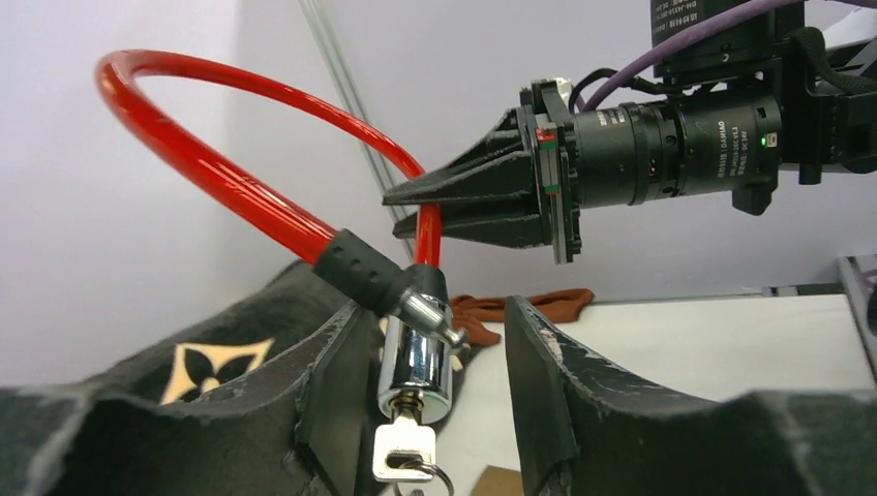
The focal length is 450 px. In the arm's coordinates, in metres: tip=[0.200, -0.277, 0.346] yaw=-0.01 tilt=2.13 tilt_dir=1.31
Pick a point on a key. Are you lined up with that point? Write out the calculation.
Key: pixel (403, 438)
Going straight down, the gripper lands at: (439, 305)
Gap right in the image: about -0.021 m
Gap up in the image: about -0.029 m
Image right, in the arm's axes = (cos(yaw), sin(yaw)) = (cos(-0.01), sin(-0.01)) = (1.000, -0.010)
Image up, in the arm's axes = (-sin(yaw), cos(yaw)) = (0.010, 1.000)
Move = gap right * image right + gap up * image up = -0.021 * (1.000, -0.010) + (-0.029) * (0.010, 1.000) = (-0.021, -0.029) m
Target = tip + move = (0.200, -0.277) + (-0.021, -0.029) = (0.179, -0.306) m
Distance to move = sqrt((-0.021)^2 + (-0.029)^2) = 0.036 m
Lined up (within 0.02 m)? 0.036 >= 0.02, so no
